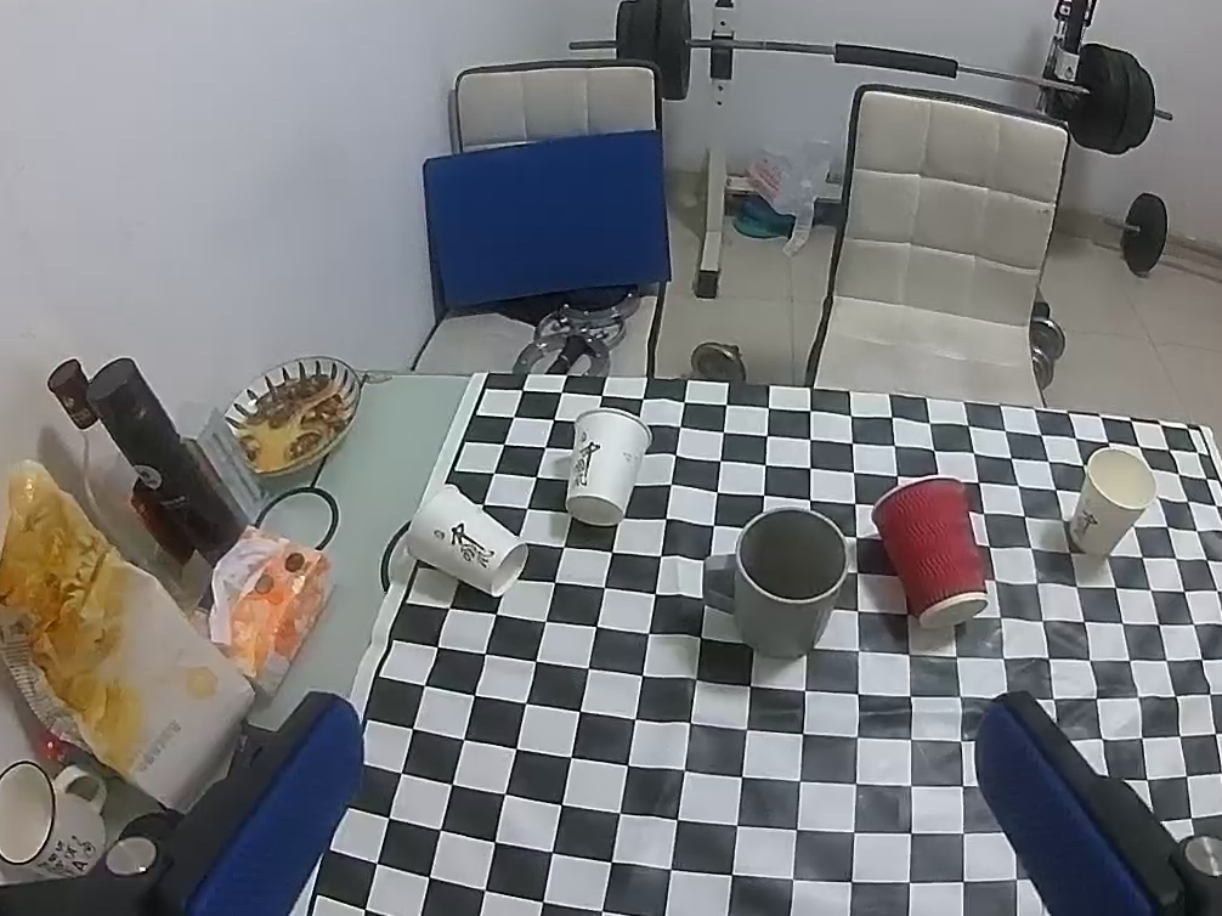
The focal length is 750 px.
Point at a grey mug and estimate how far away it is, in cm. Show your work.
Position in the image: (770, 617)
Edges: (737, 627), (838, 529)
Size in the image = sqrt((838 - 737)^2 + (627 - 529)^2) = 141 px
True size: about 10.9 cm
Depth = focal length * true size / size in the image = 750 * 10.9 / 141 = 58.0 cm
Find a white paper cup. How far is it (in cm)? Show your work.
Position in the image: (609, 441)
Edges: (583, 521), (620, 411)
Size in the image = sqrt((620 - 583)^2 + (521 - 411)^2) = 116 px
True size: about 10.8 cm
Depth = focal length * true size / size in the image = 750 * 10.8 / 116 = 69.8 cm
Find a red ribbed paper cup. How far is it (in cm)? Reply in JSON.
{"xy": [926, 535], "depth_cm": 59.1}
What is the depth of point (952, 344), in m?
1.314
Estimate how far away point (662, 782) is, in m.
0.535
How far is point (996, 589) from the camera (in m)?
0.633
